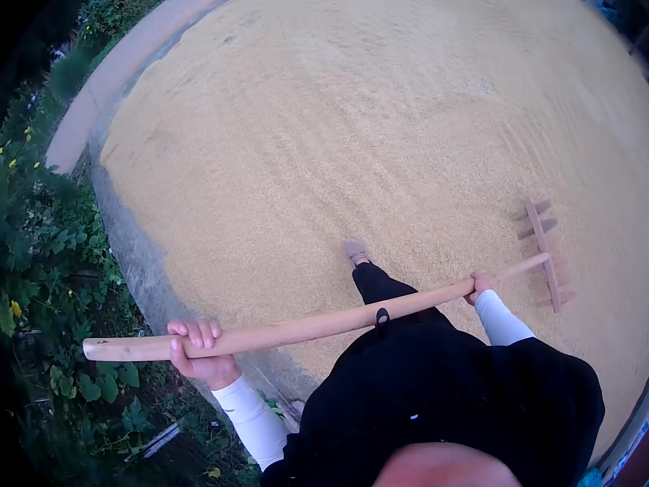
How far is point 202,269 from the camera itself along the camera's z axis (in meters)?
1.375

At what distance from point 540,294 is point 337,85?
1.905m

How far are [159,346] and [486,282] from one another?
0.664 m

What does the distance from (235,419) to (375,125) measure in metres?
1.518

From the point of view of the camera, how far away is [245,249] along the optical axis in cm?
136.0

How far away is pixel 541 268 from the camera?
3.604 feet

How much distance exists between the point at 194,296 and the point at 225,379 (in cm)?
128.2

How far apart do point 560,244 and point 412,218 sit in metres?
1.060

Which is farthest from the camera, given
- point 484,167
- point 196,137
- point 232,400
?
point 196,137

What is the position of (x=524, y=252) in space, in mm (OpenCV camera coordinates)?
(1145, 49, 1096)

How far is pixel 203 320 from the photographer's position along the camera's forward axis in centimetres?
28.3

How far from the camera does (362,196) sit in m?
1.302

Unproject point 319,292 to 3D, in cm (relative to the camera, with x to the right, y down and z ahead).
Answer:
(-2.6, 25.0, 126.3)

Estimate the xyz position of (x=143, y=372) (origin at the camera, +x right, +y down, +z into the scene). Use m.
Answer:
(-1.664, 1.119, 1.565)

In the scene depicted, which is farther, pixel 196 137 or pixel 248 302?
pixel 196 137

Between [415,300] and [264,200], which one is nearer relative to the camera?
[415,300]

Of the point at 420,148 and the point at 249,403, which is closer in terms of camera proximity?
the point at 249,403

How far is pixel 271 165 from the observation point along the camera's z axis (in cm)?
141.0

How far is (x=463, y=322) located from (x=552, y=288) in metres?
0.576

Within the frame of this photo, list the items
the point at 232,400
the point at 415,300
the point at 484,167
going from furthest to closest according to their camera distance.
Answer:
the point at 484,167, the point at 415,300, the point at 232,400

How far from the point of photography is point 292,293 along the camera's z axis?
50.28 inches

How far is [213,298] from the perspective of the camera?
1349 millimetres

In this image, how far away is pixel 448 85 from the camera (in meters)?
1.334
